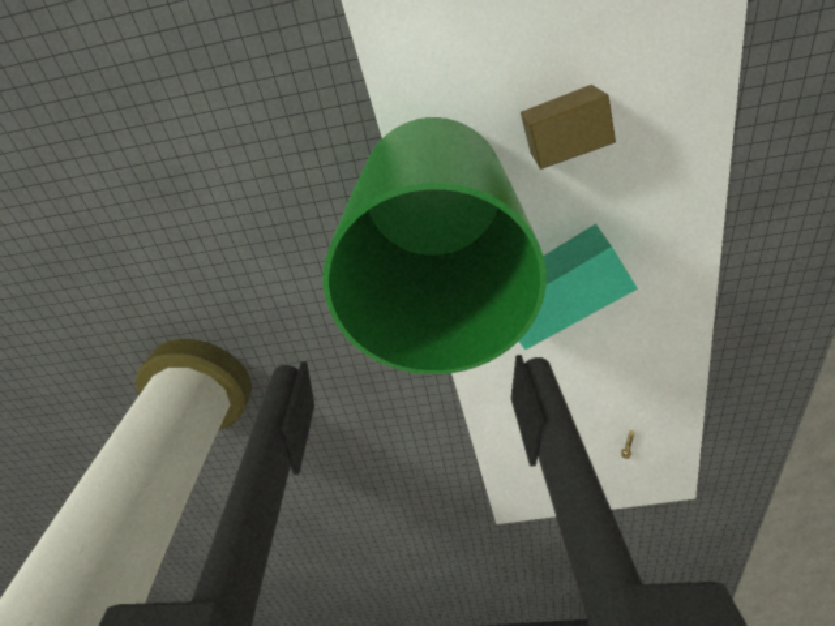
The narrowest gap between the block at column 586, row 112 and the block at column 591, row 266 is 6.2 cm.
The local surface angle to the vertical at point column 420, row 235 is 90°.
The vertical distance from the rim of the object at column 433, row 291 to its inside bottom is 12.0 cm.
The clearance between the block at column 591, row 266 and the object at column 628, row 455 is 16.4 cm.
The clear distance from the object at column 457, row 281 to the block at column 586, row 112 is 1.9 cm.
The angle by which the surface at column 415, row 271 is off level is 88°.
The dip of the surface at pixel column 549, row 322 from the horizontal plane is 0°.
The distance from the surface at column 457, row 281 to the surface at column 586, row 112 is 11.9 cm.
